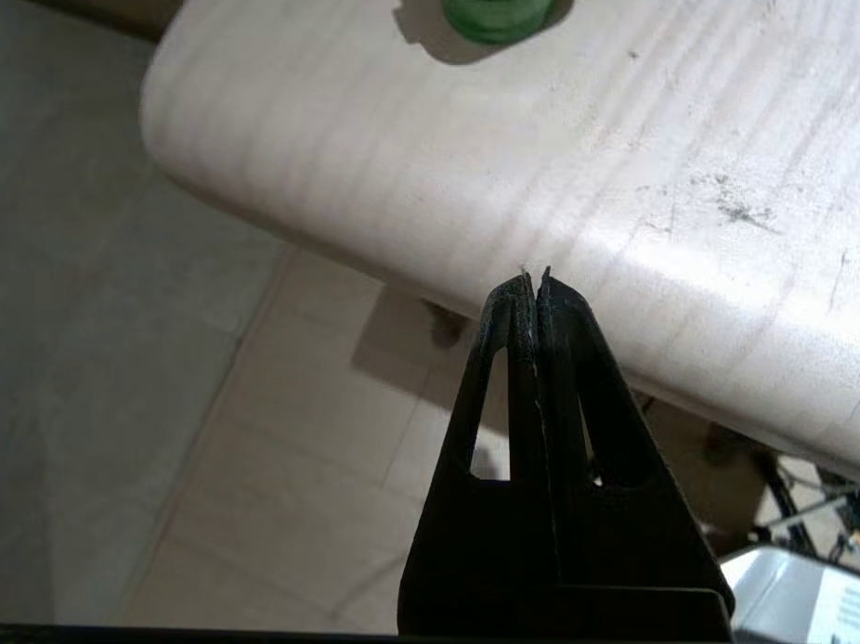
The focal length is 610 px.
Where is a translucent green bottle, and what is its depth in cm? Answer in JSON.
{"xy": [494, 5], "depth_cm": 21.8}
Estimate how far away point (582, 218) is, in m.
0.219
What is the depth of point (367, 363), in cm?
100.8
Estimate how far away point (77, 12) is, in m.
1.142
